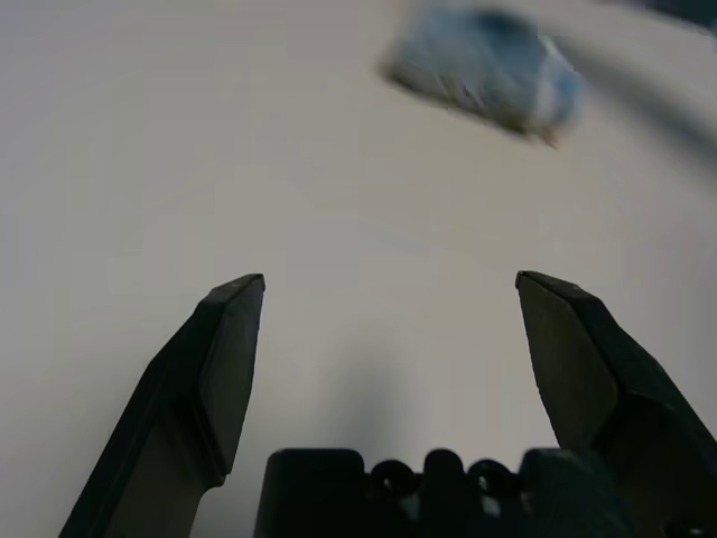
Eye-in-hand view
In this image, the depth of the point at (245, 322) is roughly 10.6 centimeters.
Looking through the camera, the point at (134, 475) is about 6.4 centimeters away.
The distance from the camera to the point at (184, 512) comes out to 7.8 centimeters.
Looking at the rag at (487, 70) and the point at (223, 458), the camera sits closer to the point at (223, 458).
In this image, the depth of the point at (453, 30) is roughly 37.1 centimeters.
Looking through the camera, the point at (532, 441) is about 20.9 centimeters away.
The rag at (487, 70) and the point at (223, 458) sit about 36.2 centimeters from each other.
